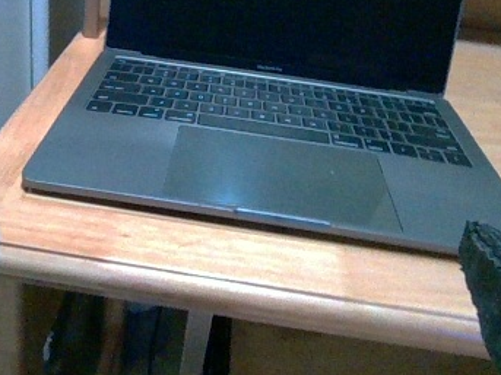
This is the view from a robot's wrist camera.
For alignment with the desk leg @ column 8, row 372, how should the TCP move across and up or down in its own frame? 11.4 centimetres left, then 24.9 centimetres down.
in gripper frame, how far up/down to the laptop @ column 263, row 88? 15.5 centimetres down.
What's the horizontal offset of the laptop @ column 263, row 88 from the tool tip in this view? 6.4 centimetres right.
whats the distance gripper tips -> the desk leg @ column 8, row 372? About 31.4 centimetres.
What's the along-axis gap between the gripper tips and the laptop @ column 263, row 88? About 35.5 centimetres.
